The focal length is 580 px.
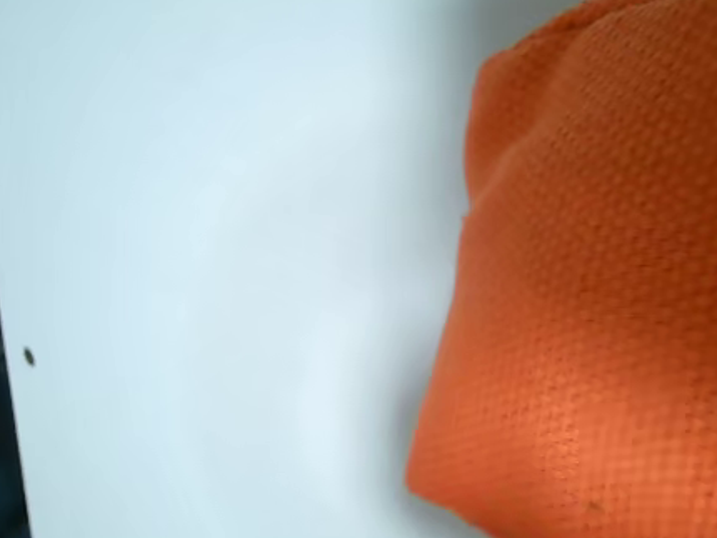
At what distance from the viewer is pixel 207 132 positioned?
13.0 cm

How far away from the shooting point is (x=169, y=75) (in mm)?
131

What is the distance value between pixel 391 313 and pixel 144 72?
0.078m

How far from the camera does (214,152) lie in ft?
0.428

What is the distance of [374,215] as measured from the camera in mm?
114

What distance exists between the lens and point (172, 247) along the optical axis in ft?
0.480

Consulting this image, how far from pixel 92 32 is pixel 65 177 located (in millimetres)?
40

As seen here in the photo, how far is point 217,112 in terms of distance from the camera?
12.7cm

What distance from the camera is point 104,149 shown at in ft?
0.484

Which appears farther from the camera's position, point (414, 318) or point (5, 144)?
point (5, 144)

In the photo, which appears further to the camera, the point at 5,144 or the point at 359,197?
the point at 5,144

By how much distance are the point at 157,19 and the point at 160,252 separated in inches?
2.12

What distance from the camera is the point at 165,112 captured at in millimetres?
134

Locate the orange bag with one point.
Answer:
(666, 330)

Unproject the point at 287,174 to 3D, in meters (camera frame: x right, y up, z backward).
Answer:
(-0.015, 0.020, -0.122)

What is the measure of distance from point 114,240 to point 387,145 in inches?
3.43

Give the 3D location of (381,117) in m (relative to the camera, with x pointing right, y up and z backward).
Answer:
(0.004, 0.028, -0.108)

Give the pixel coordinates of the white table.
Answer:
(217,230)
